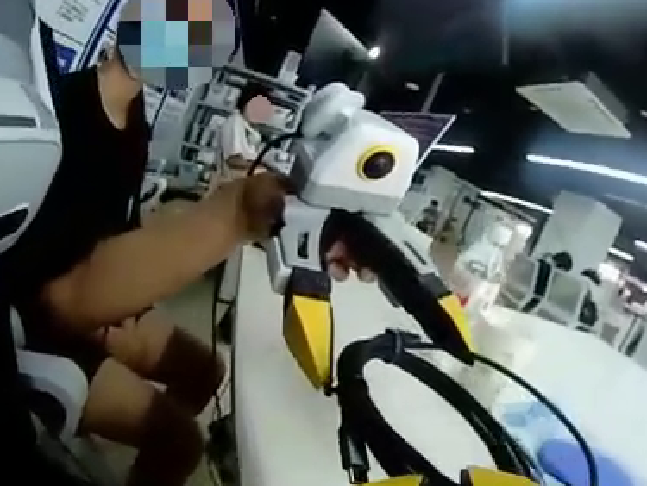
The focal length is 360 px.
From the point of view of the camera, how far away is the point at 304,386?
27.9 centimetres

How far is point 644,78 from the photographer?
1929mm

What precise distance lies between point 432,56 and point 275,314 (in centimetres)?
78.0

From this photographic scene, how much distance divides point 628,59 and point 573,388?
2.984 m

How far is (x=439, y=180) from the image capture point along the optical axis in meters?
5.360

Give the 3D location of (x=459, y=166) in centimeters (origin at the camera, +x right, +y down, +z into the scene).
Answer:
(205.2, -125.5, 537.7)

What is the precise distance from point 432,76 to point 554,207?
4676mm

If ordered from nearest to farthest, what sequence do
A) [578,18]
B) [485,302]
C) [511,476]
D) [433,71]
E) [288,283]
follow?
[511,476], [288,283], [485,302], [433,71], [578,18]

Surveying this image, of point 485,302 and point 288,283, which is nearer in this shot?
point 288,283

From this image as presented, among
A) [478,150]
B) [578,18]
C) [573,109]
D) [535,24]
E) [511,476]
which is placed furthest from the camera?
[478,150]

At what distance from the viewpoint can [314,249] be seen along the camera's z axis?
222 mm

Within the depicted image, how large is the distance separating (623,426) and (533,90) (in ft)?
11.755

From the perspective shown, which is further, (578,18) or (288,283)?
(578,18)

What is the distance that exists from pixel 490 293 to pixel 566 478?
0.224 metres

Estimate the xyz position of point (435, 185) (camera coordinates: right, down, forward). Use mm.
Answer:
(1667, -913, 5382)

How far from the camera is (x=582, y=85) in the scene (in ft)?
7.690

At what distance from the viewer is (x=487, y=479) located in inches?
3.13

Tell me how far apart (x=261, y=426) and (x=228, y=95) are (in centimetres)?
526.8

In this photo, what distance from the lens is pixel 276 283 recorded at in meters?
0.205

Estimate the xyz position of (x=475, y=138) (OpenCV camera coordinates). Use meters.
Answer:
(2.230, -1.701, 5.197)

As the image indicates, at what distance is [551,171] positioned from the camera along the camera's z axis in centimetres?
455.8

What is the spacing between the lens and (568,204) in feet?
14.429

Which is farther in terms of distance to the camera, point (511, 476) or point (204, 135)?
point (204, 135)
